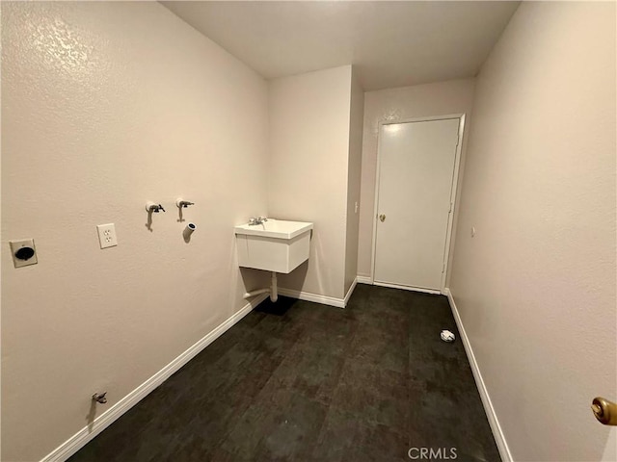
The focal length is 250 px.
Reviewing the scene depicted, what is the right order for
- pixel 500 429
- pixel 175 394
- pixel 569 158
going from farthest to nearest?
pixel 175 394 → pixel 500 429 → pixel 569 158

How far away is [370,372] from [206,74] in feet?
8.22

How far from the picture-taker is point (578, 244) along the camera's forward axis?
83 centimetres

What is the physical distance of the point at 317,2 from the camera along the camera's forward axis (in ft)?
4.76

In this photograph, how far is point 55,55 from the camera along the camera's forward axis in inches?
41.8

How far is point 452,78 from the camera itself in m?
2.52

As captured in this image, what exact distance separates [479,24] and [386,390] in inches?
98.6

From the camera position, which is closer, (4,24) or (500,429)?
(4,24)

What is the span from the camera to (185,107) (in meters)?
1.68

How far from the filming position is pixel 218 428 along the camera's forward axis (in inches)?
54.2

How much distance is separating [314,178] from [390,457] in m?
2.15

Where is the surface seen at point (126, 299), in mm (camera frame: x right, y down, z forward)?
(-1051, 399, 1427)

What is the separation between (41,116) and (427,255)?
332 centimetres

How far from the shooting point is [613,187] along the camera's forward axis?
702 mm

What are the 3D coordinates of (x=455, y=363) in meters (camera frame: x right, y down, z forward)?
(1.11, 1.00, 1.87)

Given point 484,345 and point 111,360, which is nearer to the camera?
point 111,360

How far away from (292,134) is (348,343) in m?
2.07

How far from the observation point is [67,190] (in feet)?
3.74

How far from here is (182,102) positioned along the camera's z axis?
166cm

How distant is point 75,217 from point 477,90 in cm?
326

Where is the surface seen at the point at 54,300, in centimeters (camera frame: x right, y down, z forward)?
(-116, 32, 113)

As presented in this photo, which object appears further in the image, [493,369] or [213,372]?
[213,372]

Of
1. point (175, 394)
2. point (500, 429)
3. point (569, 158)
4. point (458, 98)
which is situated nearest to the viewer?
point (569, 158)
